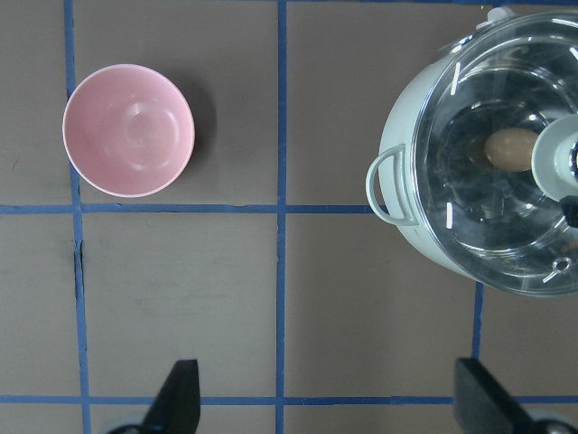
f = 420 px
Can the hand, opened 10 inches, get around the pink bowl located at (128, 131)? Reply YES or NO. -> YES.
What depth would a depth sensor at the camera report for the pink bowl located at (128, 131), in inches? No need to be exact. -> 19 inches.
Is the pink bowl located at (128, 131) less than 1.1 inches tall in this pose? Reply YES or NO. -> NO.
